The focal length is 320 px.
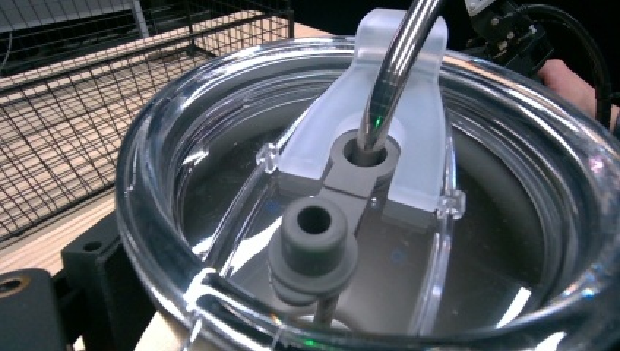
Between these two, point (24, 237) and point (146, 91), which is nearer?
point (24, 237)

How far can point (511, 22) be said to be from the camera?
0.985ft

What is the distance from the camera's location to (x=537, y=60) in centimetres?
30.7

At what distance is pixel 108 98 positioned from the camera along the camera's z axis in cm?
37.0

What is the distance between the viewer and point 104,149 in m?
0.302

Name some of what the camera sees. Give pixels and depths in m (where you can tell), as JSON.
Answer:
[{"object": "clear lid", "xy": [218, 132]}, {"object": "basket", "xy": [73, 110], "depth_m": 0.349}, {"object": "metal straw", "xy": [399, 50]}]

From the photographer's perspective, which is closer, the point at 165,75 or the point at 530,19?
the point at 530,19

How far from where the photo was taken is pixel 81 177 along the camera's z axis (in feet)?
0.897

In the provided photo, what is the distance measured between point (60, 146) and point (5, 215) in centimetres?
8.5

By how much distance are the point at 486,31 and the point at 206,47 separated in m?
0.380

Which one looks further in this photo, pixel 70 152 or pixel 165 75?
pixel 165 75

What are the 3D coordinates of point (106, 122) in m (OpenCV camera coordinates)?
(-0.211, -0.056, 0.326)

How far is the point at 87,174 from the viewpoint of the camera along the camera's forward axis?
0.907 feet

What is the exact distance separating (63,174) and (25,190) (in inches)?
1.11

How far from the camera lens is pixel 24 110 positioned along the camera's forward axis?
34.3cm

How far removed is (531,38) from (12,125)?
0.522 metres

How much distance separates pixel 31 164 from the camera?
0.932 ft

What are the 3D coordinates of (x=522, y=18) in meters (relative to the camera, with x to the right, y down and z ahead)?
(0.199, -0.148, 0.295)
